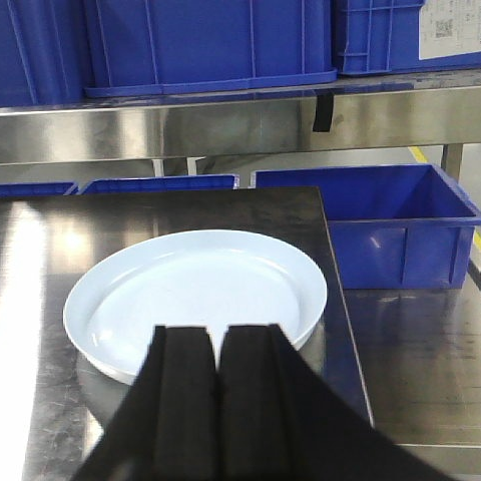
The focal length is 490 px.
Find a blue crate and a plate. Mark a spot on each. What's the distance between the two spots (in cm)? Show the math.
Blue crate: pixel (401, 220), depth ≈ 103.6 cm
Plate: pixel (213, 280), depth ≈ 39.8 cm
Offset in the image plane ≈ 39.3 cm
Depth offset = 103.6 − 39.8 = 63.8 cm
Straight-line distance = √(offset in the image plane² + depth offset²) = √(39.3² + 63.8²) = 74.9 cm
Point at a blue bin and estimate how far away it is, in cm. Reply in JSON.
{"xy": [379, 39], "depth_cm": 68.7}
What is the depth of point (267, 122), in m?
0.537
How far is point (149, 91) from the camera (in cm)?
70.1
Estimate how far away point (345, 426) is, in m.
0.077
